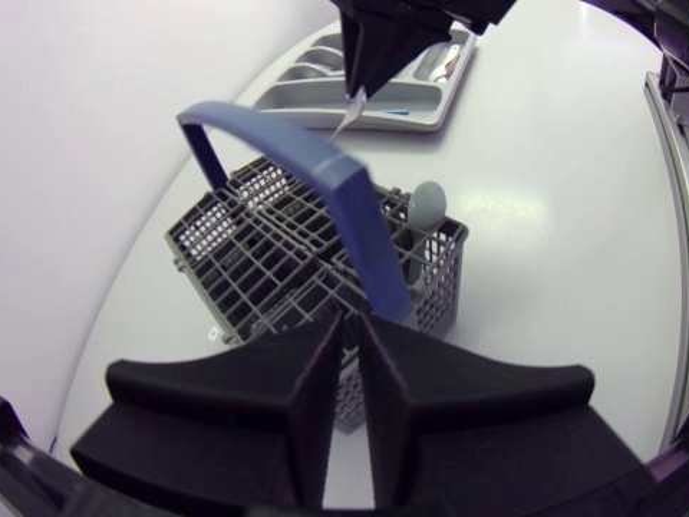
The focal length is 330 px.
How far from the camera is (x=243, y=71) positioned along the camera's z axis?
0.74m

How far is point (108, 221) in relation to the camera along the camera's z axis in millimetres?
543

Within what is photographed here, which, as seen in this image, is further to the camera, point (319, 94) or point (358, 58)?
point (319, 94)

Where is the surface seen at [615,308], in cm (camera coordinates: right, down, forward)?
(24.2, 5.0, 21.6)

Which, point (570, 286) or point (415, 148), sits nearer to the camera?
point (570, 286)

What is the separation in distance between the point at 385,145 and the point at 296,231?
0.823 feet

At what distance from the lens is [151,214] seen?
629 millimetres

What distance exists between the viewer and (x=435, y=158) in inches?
14.87

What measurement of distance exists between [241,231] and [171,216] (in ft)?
1.41

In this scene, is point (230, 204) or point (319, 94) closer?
point (230, 204)

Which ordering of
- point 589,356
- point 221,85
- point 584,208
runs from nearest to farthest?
point 589,356 < point 584,208 < point 221,85

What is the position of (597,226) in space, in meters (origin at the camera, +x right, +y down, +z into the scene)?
(0.255, -0.027, 0.254)

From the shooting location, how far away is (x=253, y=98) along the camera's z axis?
27.19 inches

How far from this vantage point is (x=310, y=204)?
242mm

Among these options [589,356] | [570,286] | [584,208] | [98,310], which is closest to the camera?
[589,356]

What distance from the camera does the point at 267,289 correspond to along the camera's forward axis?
0.22 m

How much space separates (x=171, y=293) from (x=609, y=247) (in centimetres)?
57.9

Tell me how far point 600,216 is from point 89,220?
815 millimetres

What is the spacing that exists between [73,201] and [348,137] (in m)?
0.54

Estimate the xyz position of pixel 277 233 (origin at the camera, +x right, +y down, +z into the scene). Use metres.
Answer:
(-0.049, -0.018, 0.235)

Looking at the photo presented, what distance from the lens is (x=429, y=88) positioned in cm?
40.2

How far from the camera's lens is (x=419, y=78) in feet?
1.43

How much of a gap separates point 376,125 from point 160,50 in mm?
539
